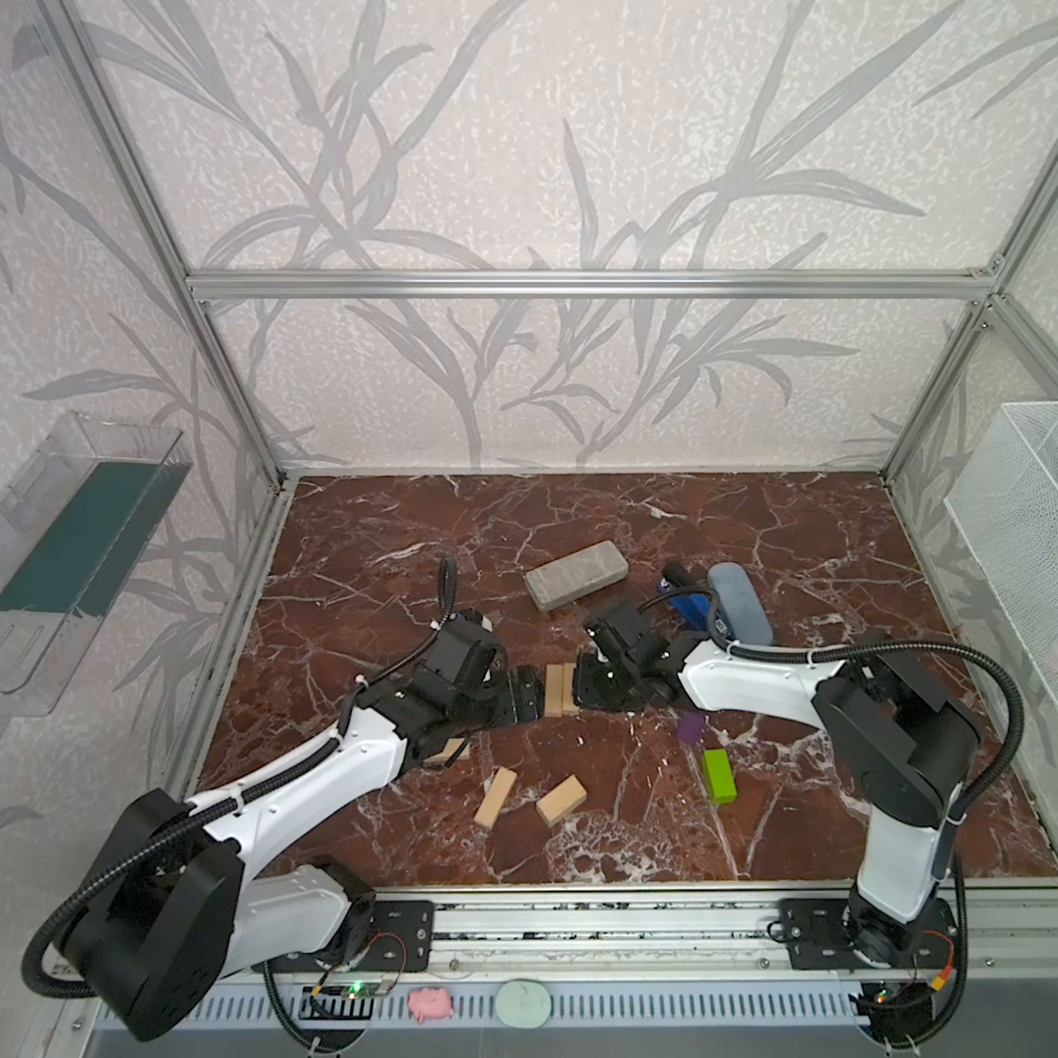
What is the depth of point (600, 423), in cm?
120.6
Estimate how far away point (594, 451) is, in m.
1.26
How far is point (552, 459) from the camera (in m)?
1.26
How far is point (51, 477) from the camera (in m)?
0.73
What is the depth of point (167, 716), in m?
0.95
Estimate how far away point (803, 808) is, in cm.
84.9
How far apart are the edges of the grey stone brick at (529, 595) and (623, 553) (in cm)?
17.1
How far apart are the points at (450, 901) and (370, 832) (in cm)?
13.3
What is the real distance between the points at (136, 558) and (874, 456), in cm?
122.9
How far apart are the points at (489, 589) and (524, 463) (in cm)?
30.1
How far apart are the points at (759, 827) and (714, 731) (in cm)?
13.3
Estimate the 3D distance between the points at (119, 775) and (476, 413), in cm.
75.9
